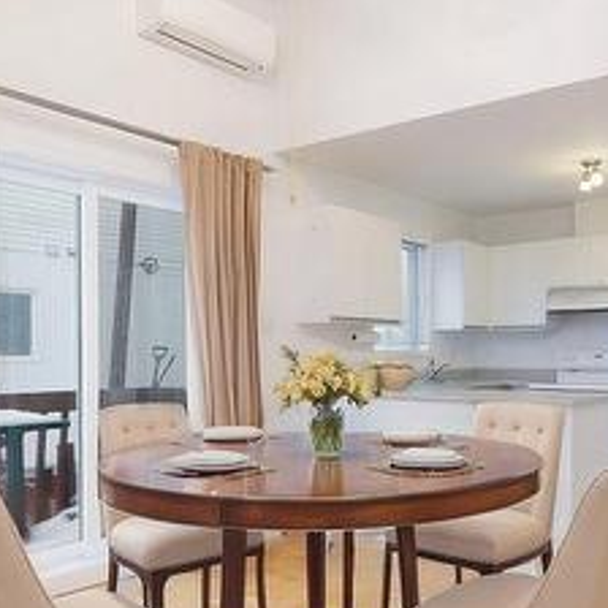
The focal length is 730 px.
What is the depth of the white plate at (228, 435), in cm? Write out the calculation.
Endpoints: (200, 434), (264, 433)
Physical span ≈ 21.3 cm
Span in pixels = √((264 - 200)² + (434 - 433)²) = 64 px
Distance = focal length · physical span / span in pixels = 730 · 21.3 / 64 = 243.0 cm
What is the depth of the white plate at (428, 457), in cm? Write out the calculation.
Endpoints: (389, 459), (466, 458)
Physical span ≈ 19.8 cm
Span in pixels = √((466 - 389)² + (459 - 458)²) = 77 px
Distance = focal length · physical span / span in pixels = 730 · 19.8 / 77 = 187.7 cm
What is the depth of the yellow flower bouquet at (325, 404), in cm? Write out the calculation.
Endpoints: (325, 351), (325, 455)
Physical span ≈ 29.4 cm
Span in pixels = 455 - 351 = 104 px
Distance = focal length · physical span / span in pixels = 730 · 29.4 / 104 = 206.4 cm
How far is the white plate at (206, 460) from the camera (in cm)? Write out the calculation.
Endpoints: (168, 462), (253, 460)
Physical span ≈ 21.3 cm
Span in pixels = √((253 - 168)² + (462 - 460)²) = 85 px
Distance = focal length · physical span / span in pixels = 730 · 21.3 / 85 = 182.9 cm
